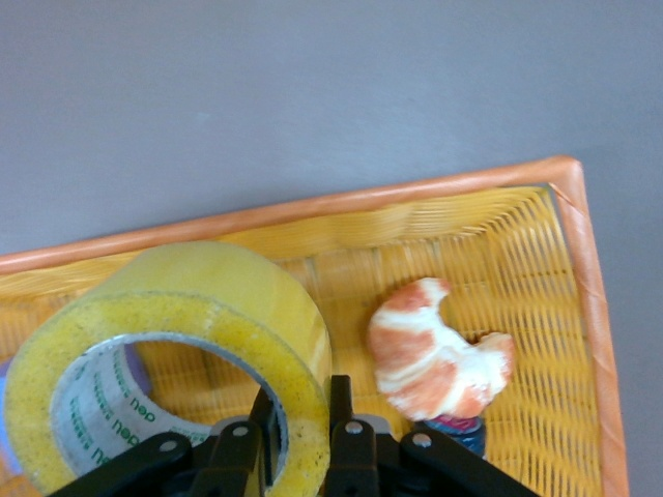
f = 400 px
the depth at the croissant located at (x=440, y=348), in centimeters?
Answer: About 25.0 cm.
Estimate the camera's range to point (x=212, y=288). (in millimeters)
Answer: Approximately 123 mm.
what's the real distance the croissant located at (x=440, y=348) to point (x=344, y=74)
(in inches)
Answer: ~7.5 in
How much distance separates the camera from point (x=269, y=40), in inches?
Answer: Around 10.5 in.
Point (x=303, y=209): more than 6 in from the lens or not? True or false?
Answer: True.
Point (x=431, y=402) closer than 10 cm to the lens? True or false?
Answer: False.
